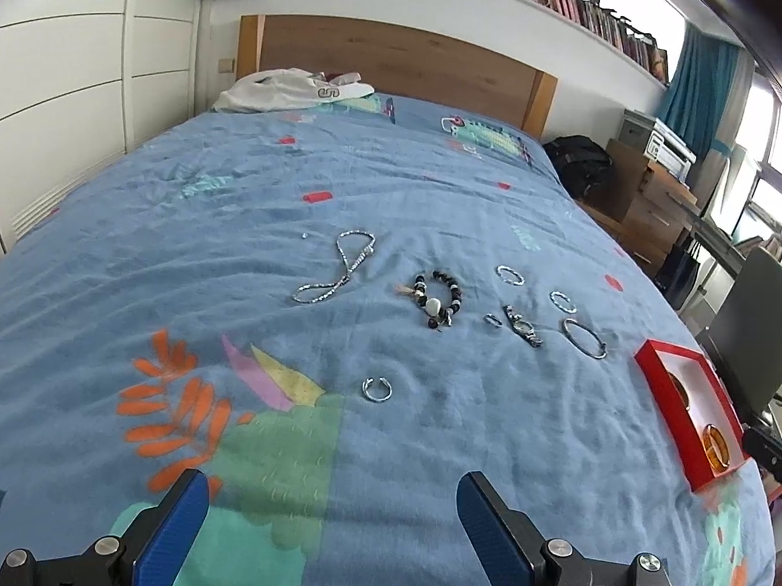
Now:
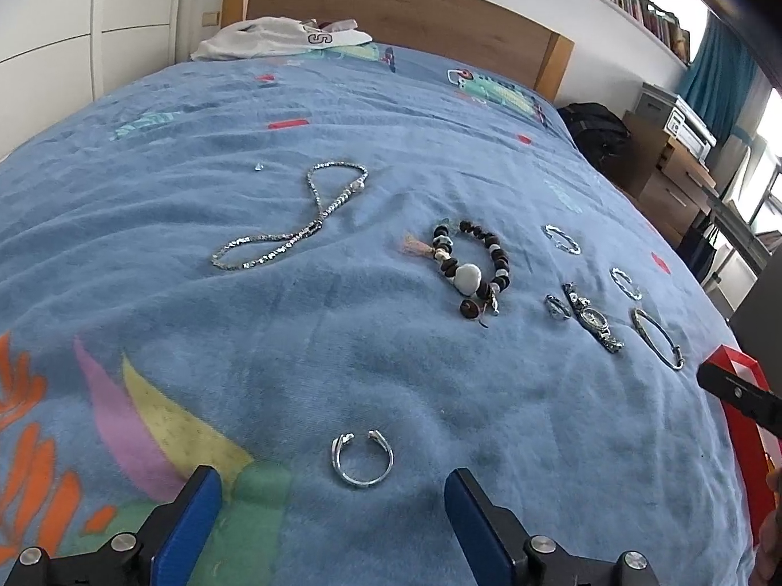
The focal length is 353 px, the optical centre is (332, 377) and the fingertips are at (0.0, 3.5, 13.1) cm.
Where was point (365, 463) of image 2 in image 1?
[379, 391]
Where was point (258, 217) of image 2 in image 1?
[311, 272]
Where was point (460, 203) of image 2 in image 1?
[435, 257]
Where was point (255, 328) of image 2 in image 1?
[322, 331]
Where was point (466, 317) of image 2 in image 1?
[430, 327]
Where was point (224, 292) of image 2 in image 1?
[304, 314]
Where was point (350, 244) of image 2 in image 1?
[366, 290]
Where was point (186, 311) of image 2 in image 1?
[286, 323]
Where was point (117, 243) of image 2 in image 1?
[228, 283]
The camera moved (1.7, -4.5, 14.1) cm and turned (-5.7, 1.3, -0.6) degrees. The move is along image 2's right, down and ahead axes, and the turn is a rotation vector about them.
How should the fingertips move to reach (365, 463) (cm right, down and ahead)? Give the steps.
In image 1: (379, 391)
Lens distortion: small
Corrected for the turn = (379, 391) rotated by (5.7, -1.3, 0.6) degrees = (371, 356)
Parallax in y = 356 - 463 = -107 px
Pixels from centre = 356 - 377 = -21 px
Depth = (focal length × move down - pixels from centre × move ahead) / parallax = (353 × (-4.5) - (-21) × 14.1) / (-107) = (-1588.5 - (-296.1)) / (-107) = -1292.4 / (-107) = 12.1 cm
Right of the camera = (x - centre x) × depth / focal length = (365 - 332) × 12.1 / 353 = 1.1 cm
Down from the camera = (y - centre y) × depth / focal length = (463 - 377) × 12.1 / 353 = 2.9 cm
From the fingertips = (right, down, depth) - fingertips = (1.1, 2.9, 12.1) - (0.0, 3.5, 13.1) = (1.1, -0.6, -1.0) cm
Between the fingers? yes
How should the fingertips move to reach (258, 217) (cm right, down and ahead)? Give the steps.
In image 1: (311, 272)
Lens distortion: too large to triangulate
Depth by eye ≈ 18.7 cm
Right of the camera ≈ -4.3 cm
Down from the camera ≈ -9.4 cm
From the fingertips = (right, down, depth) - fingertips = (-4.3, -9.4, 18.7) - (0.0, 3.5, 13.1) = (-4.3, -12.9, 5.6) cm
Between the fingers? no
